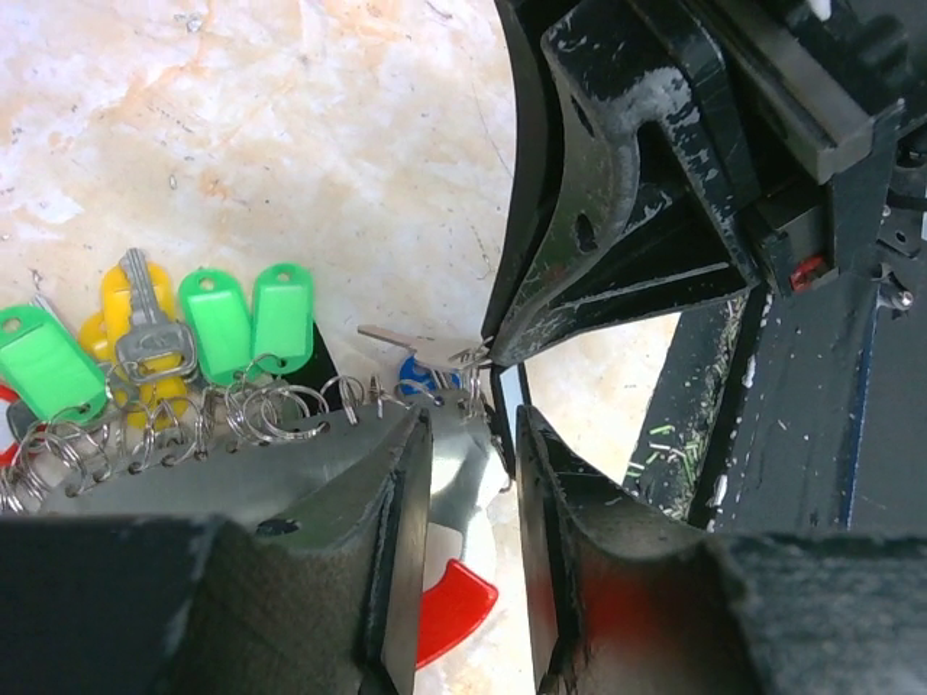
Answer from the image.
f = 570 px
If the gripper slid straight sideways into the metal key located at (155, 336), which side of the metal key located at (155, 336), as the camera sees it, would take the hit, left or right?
Right
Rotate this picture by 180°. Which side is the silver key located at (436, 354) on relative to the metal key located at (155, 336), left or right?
Left
